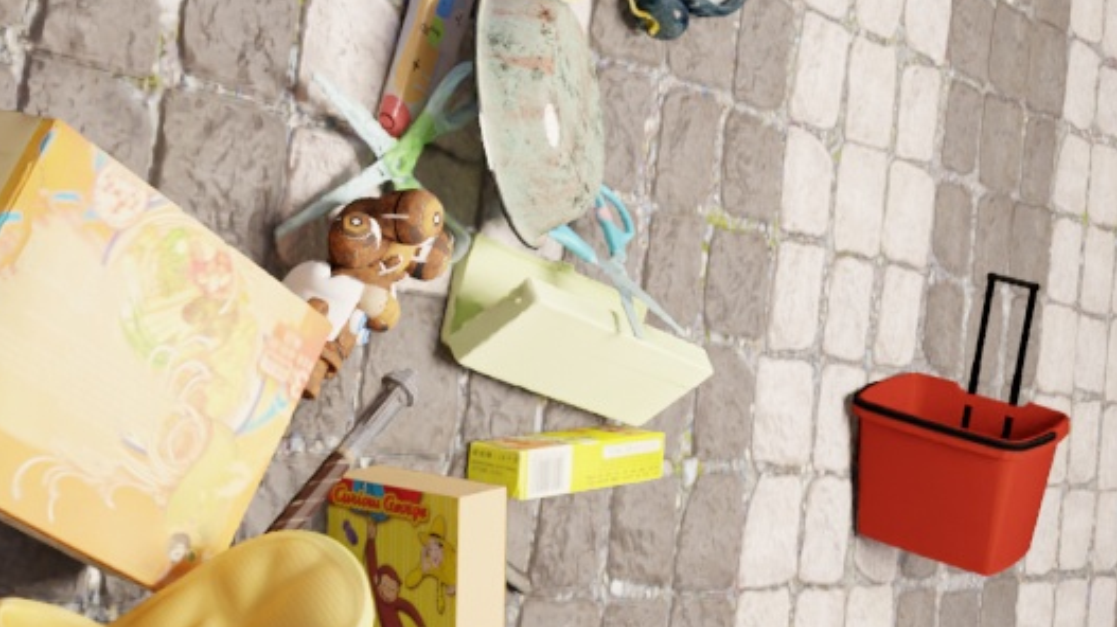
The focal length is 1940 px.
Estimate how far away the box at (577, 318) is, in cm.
115.1
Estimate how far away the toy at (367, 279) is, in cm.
98.4
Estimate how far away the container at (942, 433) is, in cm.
147.5
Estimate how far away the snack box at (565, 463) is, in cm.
116.0
